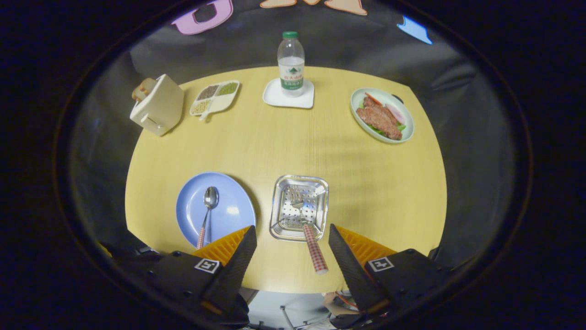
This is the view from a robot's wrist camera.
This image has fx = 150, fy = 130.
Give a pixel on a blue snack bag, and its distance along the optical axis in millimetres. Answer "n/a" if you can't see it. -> n/a
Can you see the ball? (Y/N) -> N
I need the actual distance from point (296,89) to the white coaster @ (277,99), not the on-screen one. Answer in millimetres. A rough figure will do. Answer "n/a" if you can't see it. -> 62mm
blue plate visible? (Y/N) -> Y
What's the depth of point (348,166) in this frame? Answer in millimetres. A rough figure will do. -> 314mm
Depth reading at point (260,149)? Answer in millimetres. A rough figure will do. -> 332mm
